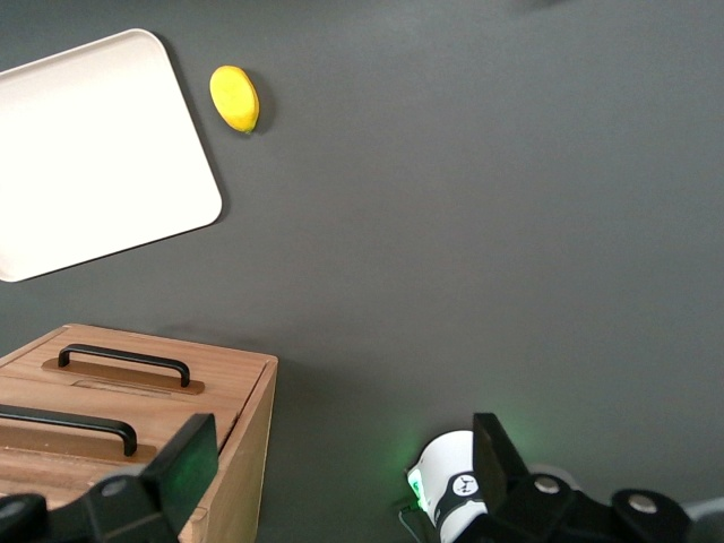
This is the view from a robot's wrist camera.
Q1. From the camera's point of view, which is nearer: pixel (398,437) or pixel (147,367)?
A1. Closer: pixel (147,367)

Q2. From this vantage point, how far off is pixel (684,225)?
A2. That's 0.651 m.

Q3. What's the as-the-crow-flies distance from pixel (147,367) to pixel (601,235)?
A3. It comes to 0.687 m.

